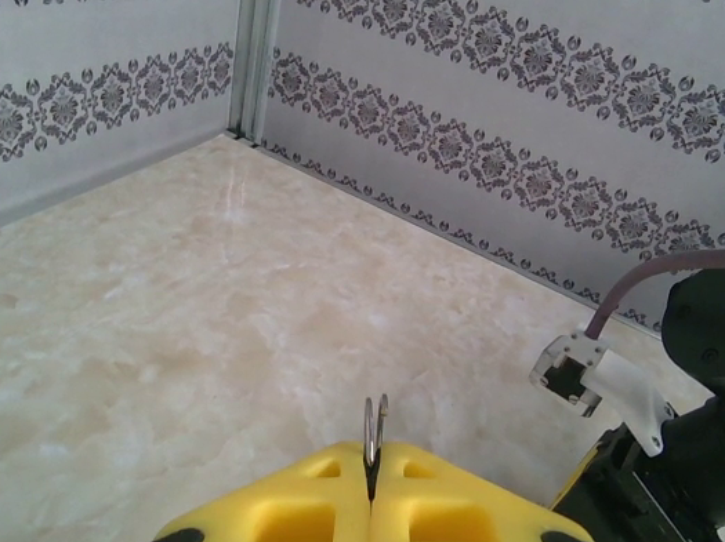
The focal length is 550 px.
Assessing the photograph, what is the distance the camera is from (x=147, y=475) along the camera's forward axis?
0.335m

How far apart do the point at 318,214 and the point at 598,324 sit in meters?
0.381

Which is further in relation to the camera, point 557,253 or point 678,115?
point 557,253

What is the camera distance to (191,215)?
22.19 inches

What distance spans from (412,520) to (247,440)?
0.323 m

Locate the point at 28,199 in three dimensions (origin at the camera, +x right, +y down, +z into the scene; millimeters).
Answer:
(-329, -71, 534)

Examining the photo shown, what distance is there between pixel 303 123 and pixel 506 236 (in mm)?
322

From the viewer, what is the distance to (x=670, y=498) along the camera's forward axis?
0.270 metres

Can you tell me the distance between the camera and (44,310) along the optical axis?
0.419m

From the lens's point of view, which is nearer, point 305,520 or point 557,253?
point 305,520

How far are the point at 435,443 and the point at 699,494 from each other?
180 mm

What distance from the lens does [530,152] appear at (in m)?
0.645

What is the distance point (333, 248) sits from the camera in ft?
1.887

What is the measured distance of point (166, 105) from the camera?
65.8cm

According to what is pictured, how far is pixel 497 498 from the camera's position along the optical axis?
72 millimetres

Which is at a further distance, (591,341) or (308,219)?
(308,219)

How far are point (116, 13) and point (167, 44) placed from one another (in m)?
0.082

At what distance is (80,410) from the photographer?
360 mm

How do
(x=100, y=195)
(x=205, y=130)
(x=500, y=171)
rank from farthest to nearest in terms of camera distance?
(x=205, y=130), (x=500, y=171), (x=100, y=195)

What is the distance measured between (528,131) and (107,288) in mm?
481

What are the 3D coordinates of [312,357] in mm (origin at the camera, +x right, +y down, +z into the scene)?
(-41, 71, 447)

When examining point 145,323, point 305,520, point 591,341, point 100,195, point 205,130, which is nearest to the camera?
point 305,520

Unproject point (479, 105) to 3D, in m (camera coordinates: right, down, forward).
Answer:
(0.140, -0.198, 0.647)
